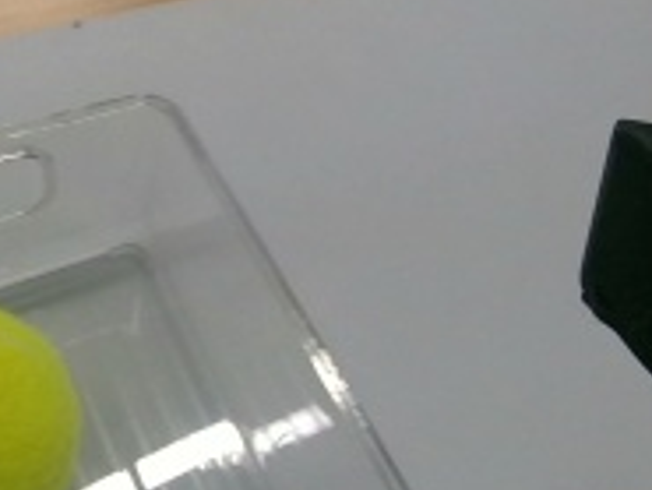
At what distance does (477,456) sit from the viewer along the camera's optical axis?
0.261 meters

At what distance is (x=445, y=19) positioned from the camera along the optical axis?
0.386 metres

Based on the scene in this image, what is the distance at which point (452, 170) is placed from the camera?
0.330 metres

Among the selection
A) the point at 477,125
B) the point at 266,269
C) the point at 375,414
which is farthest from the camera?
the point at 477,125

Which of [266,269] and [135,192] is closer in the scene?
[266,269]

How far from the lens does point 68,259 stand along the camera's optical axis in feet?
0.847

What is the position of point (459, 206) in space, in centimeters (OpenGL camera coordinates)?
(5.3, 1.6, -32.0)

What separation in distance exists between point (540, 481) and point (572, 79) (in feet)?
0.666

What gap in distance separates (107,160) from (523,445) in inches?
6.55

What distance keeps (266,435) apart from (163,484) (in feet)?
0.114

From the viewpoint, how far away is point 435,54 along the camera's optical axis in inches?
14.56

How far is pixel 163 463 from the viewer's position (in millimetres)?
230

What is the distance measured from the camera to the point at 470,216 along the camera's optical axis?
0.319 meters

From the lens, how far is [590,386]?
28.9 cm

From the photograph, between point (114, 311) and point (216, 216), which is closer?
point (216, 216)

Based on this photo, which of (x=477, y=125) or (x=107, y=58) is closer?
(x=107, y=58)

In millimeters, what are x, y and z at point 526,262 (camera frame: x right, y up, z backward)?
(77, -7, -313)

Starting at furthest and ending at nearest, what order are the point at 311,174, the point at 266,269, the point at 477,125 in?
the point at 477,125, the point at 311,174, the point at 266,269

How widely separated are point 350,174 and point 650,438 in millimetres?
144

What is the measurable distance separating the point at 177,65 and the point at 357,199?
0.321 ft

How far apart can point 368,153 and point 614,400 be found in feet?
0.430

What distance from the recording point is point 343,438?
180 millimetres

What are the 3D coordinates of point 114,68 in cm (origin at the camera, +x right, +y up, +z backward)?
(-9.0, 7.5, -31.5)
